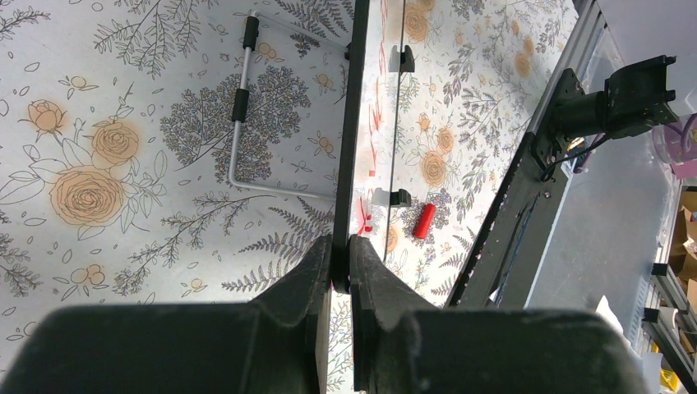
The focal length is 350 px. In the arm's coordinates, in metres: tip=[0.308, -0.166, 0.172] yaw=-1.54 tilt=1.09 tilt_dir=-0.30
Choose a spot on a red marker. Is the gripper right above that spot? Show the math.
Red marker: at (419, 233)
Where the gripper would land: (240, 243)
Error right in the image ≈ 0.191 m
Error up in the image ≈ 0.012 m
Image right, in the arm's axes = (cos(yaw), sin(yaw)) = (cos(-1.54), sin(-1.54)) = (0.031, -1.000)
Image up, in the arm's axes = (-sin(yaw), cos(yaw)) = (1.000, 0.031)
Move = error right × image right + error up × image up = 0.191 × (0.031, -1.000) + 0.012 × (1.000, 0.031) = (0.018, -0.191) m
New position = tip + move = (0.308, -0.166) + (0.018, -0.191) = (0.326, -0.357) m
Length of the move = √(0.018² + (-0.191)²) = 0.192 m
Lined up (within 0.02 m)? 0.192 ≥ 0.02, so no
